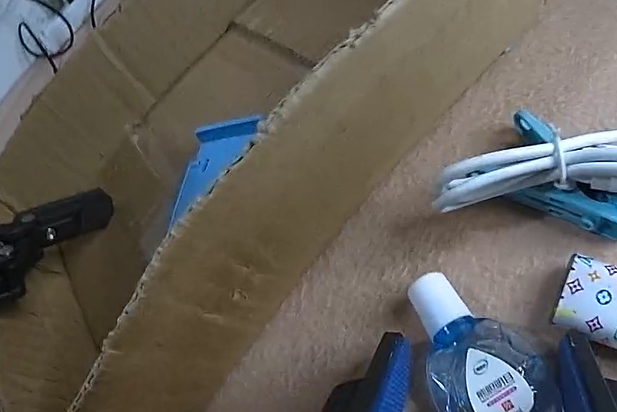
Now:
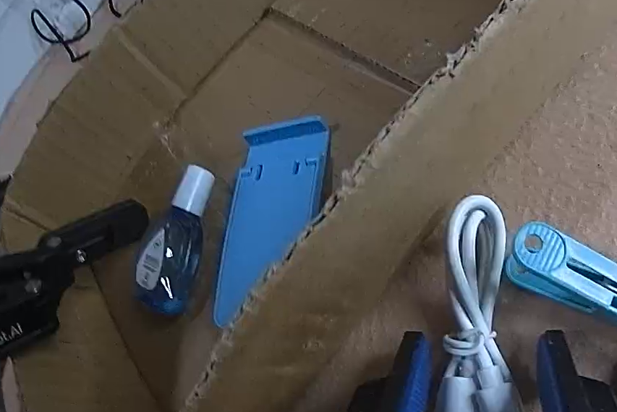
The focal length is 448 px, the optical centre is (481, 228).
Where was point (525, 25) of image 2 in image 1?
[424, 9]
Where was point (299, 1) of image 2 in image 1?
[259, 14]
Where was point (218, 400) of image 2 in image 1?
[147, 324]
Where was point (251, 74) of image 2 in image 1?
[212, 80]
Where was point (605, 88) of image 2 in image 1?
[524, 79]
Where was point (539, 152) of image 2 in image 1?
[458, 135]
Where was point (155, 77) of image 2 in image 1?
[128, 80]
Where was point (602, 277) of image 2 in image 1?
moved
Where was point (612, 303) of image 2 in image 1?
moved
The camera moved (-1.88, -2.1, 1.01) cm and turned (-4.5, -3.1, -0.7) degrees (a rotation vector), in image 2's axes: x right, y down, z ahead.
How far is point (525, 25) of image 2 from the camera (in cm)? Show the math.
Same point in image 1: (424, 9)
Lens distortion: too large to triangulate
Depth ≈ 9.6 cm
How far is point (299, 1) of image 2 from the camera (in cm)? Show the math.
Same point in image 1: (259, 14)
Lens distortion: too large to triangulate
Depth ≈ 19.1 cm
